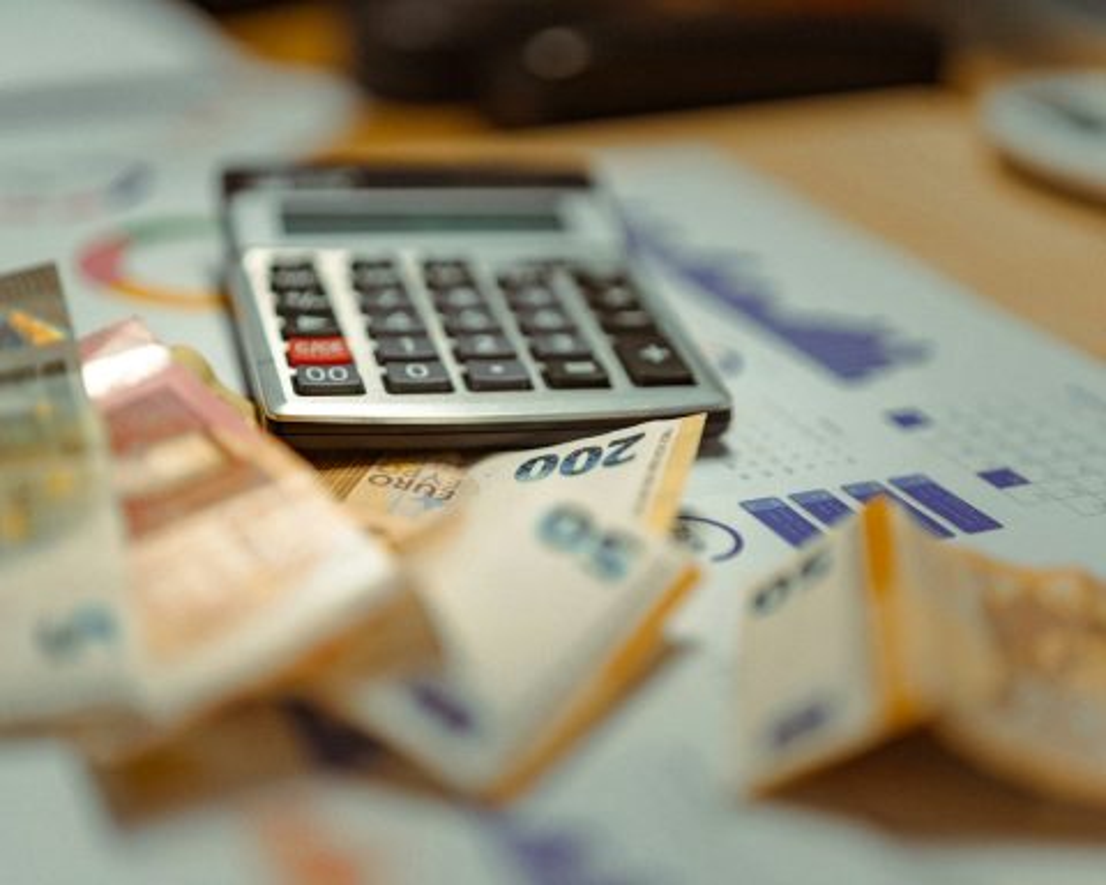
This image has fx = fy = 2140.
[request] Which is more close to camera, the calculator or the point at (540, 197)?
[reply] calculator
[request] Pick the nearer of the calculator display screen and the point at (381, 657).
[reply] point at (381, 657)
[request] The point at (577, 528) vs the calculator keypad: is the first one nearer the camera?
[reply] Yes.
